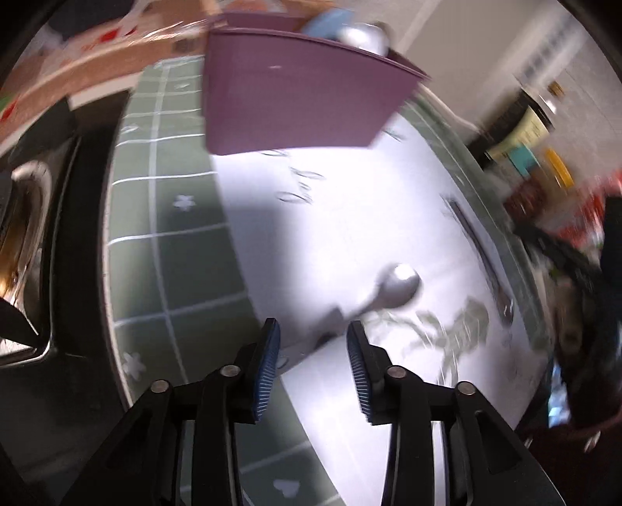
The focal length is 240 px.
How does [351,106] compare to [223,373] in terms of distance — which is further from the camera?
[351,106]

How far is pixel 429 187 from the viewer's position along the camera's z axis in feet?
0.801

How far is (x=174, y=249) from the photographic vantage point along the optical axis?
0.410 ft

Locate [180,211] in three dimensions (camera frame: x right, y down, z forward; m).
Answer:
(-0.085, -0.033, 0.136)

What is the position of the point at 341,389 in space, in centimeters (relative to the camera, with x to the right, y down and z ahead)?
(1.7, 7.4, 12.6)

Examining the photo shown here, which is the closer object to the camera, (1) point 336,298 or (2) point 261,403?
(2) point 261,403

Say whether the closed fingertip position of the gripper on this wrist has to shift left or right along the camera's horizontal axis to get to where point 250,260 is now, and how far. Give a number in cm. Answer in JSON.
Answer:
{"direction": "left", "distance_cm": 3.7}

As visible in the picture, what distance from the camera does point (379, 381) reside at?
0.073 metres

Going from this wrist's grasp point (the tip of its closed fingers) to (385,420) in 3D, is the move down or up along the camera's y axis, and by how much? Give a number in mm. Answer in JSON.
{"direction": "down", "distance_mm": 17}

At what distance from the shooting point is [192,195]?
14.4 cm

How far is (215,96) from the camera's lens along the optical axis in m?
0.116

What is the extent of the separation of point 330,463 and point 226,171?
21.0 cm

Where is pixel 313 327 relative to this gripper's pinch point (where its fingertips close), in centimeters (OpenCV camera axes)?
(0.1, 0.3, 0.6)

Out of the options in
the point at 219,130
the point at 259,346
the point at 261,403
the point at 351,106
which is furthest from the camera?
the point at 351,106

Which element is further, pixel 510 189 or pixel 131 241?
pixel 510 189

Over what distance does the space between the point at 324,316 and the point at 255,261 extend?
2.08 inches

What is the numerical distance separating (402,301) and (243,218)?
12.6cm

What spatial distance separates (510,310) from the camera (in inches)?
8.51

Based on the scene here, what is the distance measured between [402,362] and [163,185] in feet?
0.673

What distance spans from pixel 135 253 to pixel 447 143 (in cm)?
42.6

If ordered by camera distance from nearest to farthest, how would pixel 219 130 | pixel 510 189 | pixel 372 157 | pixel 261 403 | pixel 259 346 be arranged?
pixel 261 403 → pixel 259 346 → pixel 219 130 → pixel 372 157 → pixel 510 189

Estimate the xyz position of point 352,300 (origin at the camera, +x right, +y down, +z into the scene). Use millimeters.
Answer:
(26, 24, 153)

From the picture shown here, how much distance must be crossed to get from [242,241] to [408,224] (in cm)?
14.4

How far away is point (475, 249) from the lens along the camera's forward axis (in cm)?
22.8

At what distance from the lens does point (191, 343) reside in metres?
0.109

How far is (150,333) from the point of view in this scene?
0.101 meters

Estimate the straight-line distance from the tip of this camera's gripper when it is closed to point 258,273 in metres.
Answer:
0.044
